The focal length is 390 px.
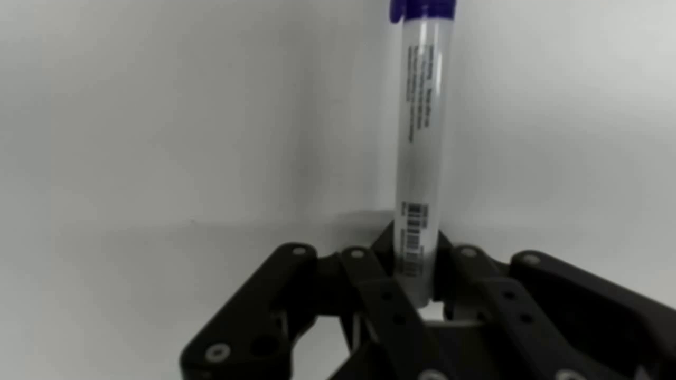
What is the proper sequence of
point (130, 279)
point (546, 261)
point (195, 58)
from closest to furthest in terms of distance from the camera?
point (546, 261) → point (195, 58) → point (130, 279)

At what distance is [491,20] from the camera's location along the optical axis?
0.484ft

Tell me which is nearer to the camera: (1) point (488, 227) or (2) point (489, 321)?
(2) point (489, 321)

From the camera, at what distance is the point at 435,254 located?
134 millimetres

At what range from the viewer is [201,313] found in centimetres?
17.3

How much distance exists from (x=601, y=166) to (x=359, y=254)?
0.123 meters

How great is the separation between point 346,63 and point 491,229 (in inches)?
3.85

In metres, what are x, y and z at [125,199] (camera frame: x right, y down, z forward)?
(-0.085, 0.003, 0.154)

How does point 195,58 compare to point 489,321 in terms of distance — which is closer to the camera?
point 489,321

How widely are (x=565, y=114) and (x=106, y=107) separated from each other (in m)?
0.181

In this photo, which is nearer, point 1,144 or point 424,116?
point 424,116

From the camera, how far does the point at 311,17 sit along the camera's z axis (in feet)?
0.461

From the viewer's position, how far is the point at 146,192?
0.505ft

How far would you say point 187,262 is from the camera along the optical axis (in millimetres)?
165

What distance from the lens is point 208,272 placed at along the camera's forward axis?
0.550ft

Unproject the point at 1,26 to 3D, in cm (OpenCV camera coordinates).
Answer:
(-11.4, -5.6, 13.1)

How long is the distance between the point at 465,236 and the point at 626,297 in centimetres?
7.5

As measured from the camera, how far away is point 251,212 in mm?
161

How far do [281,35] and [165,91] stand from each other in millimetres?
48

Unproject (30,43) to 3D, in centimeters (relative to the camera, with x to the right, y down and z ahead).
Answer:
(-10.6, -5.1, 13.3)

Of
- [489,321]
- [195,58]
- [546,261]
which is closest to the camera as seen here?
[489,321]

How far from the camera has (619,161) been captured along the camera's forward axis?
172 mm

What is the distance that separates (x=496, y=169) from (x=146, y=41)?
0.478 ft
